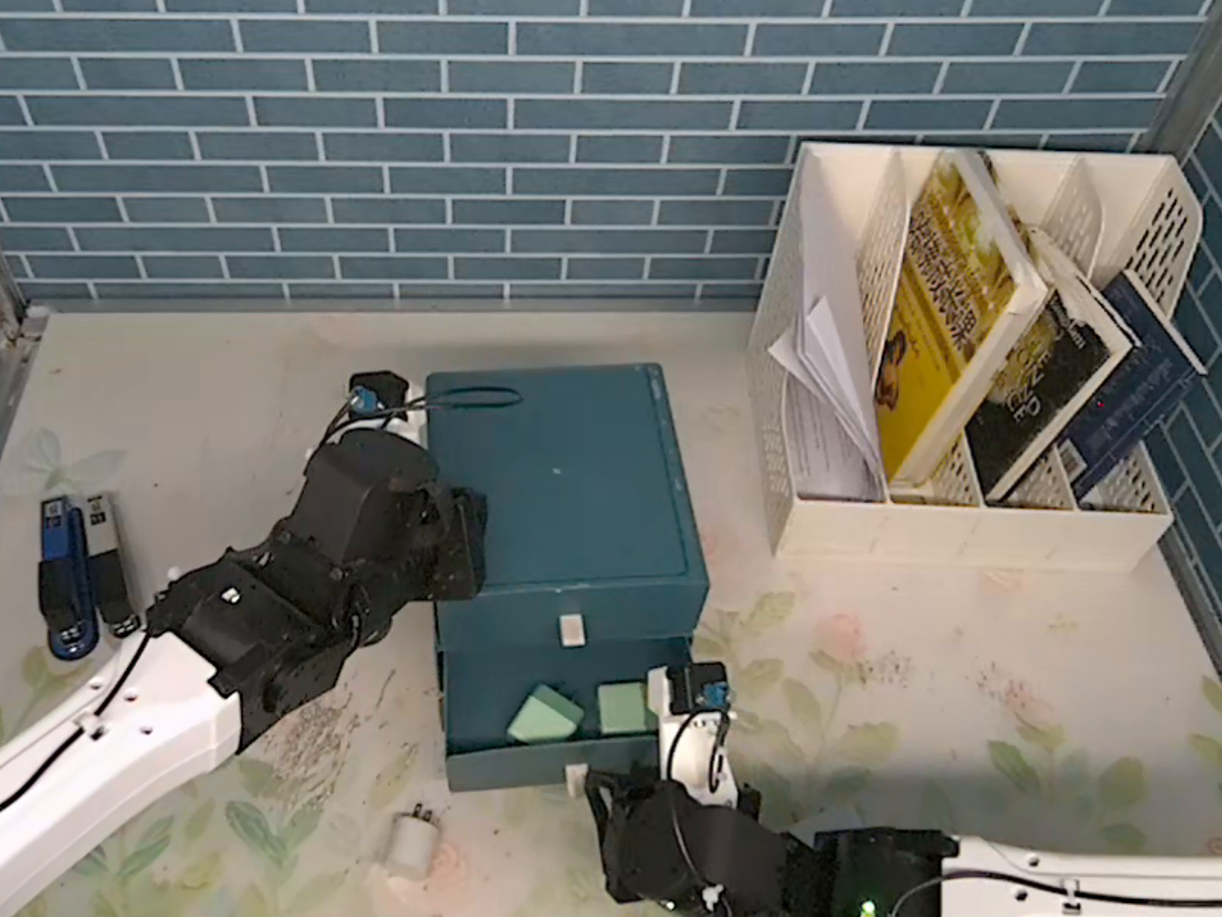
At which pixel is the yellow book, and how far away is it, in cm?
(967, 286), 94.5 cm
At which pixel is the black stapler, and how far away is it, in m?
(101, 537), 1.015 m
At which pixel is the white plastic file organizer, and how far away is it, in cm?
(963, 355), 94.4 cm
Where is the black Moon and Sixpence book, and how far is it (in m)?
(1073, 343), 0.946 m
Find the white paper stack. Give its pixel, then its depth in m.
(831, 416), 0.876 m
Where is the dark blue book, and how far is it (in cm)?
(1158, 367), 97.6 cm
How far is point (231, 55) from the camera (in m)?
1.04
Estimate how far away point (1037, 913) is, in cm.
51.9
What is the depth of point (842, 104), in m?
1.08
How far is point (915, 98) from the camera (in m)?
1.08
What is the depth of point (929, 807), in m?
0.89
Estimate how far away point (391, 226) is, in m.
1.20
